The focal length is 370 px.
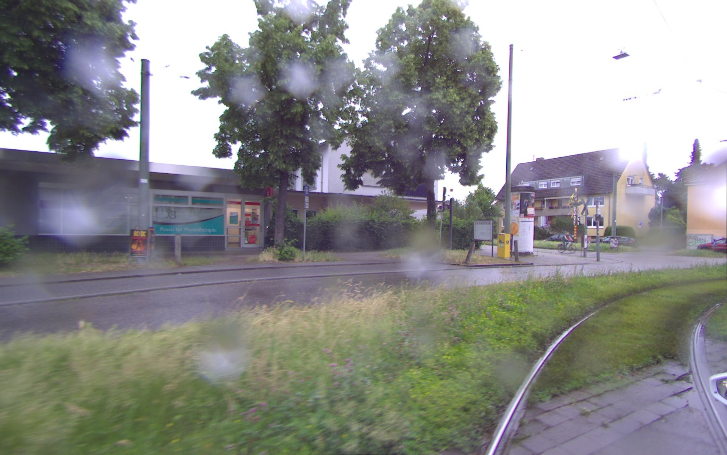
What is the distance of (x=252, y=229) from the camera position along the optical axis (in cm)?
2144

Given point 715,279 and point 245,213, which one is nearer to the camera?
point 715,279

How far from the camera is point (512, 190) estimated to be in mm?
22900

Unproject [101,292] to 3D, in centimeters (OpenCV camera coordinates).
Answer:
(-566, 129, 796)

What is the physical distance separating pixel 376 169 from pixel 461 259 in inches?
256

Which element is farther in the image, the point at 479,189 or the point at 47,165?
the point at 479,189

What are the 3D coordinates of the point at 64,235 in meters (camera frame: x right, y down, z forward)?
(-12.85, 0.20, 15.90)

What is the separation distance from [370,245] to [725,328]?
17.7 metres

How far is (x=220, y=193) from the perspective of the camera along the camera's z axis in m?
19.1

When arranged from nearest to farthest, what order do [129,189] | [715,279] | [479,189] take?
[715,279] < [129,189] < [479,189]

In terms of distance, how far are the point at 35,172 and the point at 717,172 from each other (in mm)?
53736

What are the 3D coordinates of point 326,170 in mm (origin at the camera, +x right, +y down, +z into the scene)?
(-2769, -4049, 26053)

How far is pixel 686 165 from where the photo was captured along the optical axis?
68088 mm

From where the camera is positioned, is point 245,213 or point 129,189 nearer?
point 129,189

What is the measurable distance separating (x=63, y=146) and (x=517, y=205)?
21.7 meters

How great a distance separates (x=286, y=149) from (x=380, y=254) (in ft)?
22.4

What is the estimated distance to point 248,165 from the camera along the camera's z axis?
14.5 meters

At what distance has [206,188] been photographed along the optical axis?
18632 mm

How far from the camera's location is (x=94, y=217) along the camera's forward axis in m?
16.5

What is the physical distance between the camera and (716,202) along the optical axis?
37.3 meters

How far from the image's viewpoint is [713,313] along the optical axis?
648 centimetres

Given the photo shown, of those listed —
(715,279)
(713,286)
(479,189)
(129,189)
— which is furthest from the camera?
(479,189)

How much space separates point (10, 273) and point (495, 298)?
11.5 meters
